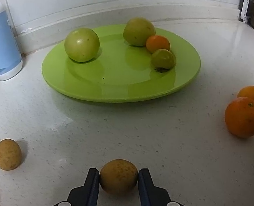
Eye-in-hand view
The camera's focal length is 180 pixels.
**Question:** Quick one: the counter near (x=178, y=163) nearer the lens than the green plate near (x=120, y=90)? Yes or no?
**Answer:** Yes.

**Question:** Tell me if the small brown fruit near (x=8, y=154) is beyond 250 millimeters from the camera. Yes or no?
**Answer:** No.

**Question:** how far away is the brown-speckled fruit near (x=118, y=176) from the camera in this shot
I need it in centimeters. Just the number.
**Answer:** 10.3

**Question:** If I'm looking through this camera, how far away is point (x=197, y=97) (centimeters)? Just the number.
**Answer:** 19.7

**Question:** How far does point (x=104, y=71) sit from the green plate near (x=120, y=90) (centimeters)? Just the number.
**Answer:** 5.8

